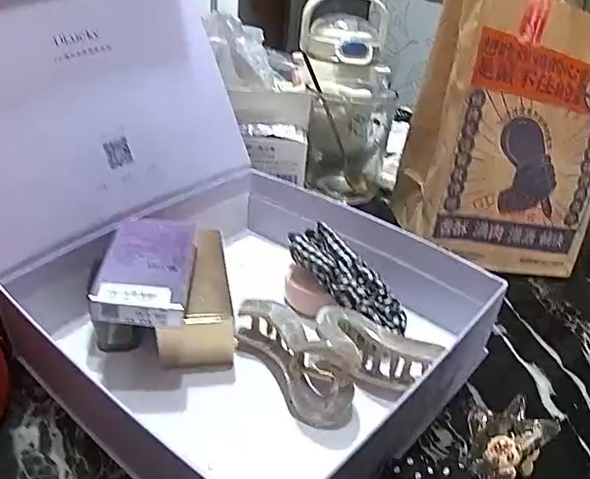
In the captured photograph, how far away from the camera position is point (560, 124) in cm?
36.9

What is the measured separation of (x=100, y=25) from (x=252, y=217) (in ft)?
0.654

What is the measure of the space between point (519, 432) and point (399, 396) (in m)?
0.077

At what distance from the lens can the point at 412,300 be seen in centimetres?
36.2

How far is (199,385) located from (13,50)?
24.6 cm

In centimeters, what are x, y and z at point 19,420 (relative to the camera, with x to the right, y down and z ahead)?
(-15.9, 9.6, 25.9)

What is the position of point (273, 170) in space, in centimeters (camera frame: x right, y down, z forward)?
(-1.9, -6.2, 47.1)

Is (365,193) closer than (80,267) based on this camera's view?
No

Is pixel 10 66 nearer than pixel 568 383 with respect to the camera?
Yes

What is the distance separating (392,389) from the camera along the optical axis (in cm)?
29.7

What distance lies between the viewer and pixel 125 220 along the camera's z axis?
33.2cm

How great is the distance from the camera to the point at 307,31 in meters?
0.560

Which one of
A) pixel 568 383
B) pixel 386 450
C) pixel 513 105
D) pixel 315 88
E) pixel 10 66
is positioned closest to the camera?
pixel 386 450

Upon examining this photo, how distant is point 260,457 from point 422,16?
2.840ft

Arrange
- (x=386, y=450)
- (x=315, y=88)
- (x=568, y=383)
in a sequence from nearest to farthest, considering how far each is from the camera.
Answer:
(x=386, y=450) → (x=568, y=383) → (x=315, y=88)

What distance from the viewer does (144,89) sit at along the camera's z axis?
360 millimetres

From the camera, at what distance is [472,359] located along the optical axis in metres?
0.304

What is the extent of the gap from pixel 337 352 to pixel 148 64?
24.7cm

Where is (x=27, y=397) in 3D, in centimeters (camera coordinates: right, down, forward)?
(-16.1, 8.7, 27.5)

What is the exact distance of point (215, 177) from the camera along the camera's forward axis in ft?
1.314

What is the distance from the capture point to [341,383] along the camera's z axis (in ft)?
0.873

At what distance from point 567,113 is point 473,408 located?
9.38 inches

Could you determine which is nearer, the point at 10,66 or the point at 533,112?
the point at 10,66
